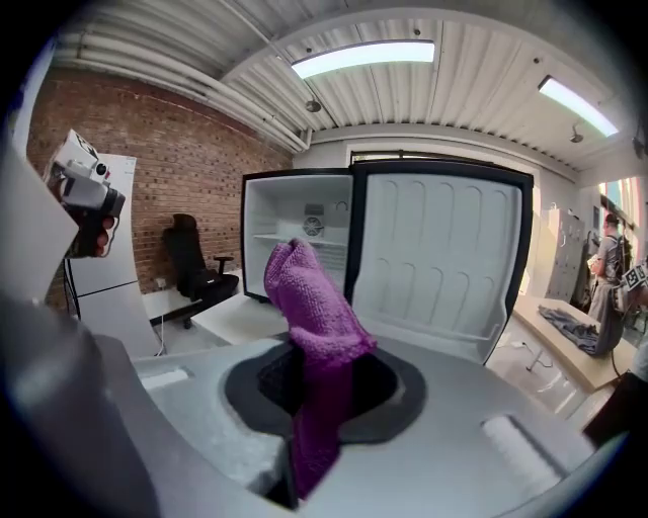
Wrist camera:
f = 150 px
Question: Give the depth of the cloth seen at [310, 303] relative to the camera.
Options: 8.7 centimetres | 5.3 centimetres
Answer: 8.7 centimetres

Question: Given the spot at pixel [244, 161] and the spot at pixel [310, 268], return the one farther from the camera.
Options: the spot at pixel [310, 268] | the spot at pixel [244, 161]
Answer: the spot at pixel [244, 161]

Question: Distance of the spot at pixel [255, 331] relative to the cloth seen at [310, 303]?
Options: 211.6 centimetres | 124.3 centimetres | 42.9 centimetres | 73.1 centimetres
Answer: 42.9 centimetres

